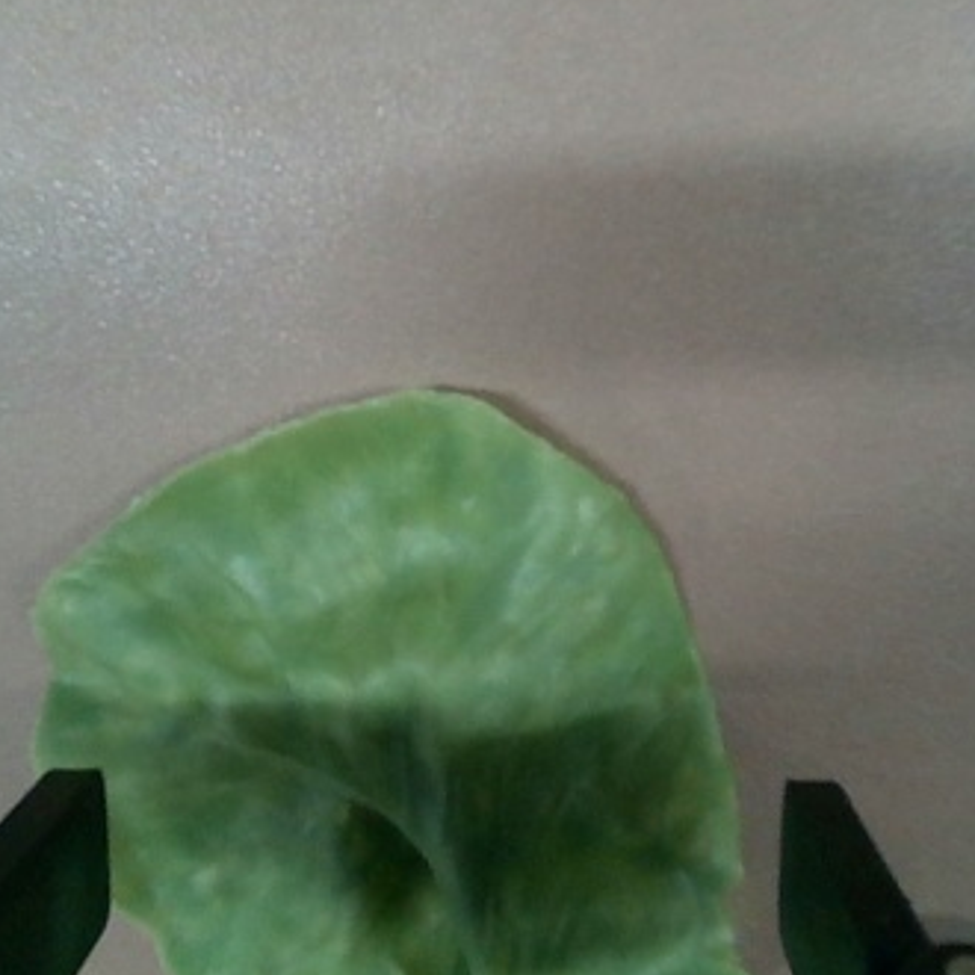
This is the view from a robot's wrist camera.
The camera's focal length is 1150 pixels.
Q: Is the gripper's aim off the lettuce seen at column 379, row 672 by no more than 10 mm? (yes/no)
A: no
